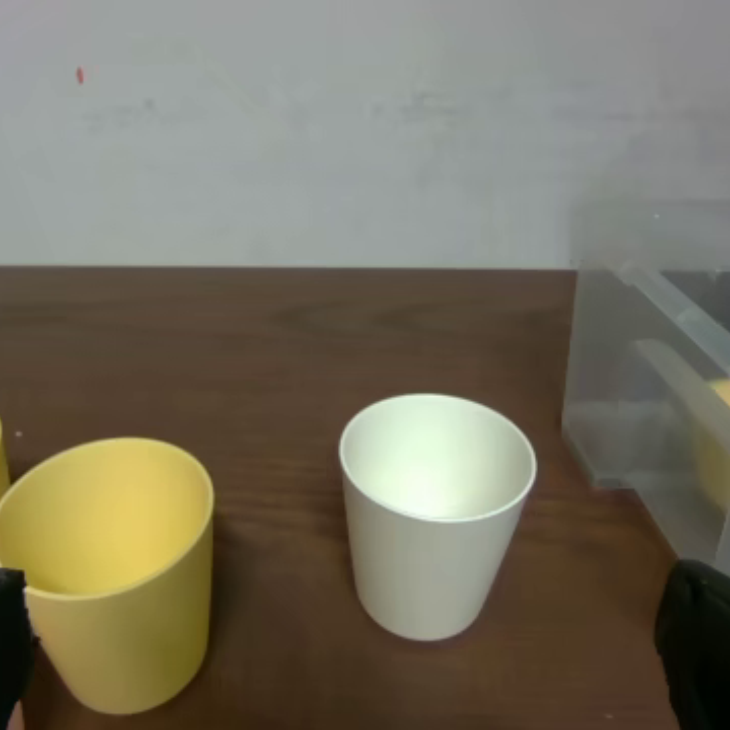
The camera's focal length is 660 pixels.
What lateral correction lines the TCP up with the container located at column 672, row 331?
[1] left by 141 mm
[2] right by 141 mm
2
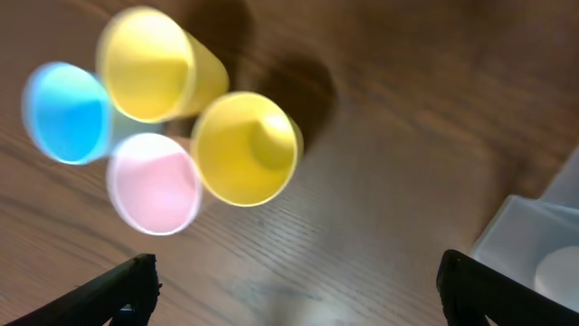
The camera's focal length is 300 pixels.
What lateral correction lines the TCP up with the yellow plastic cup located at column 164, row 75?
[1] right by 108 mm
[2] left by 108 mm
2
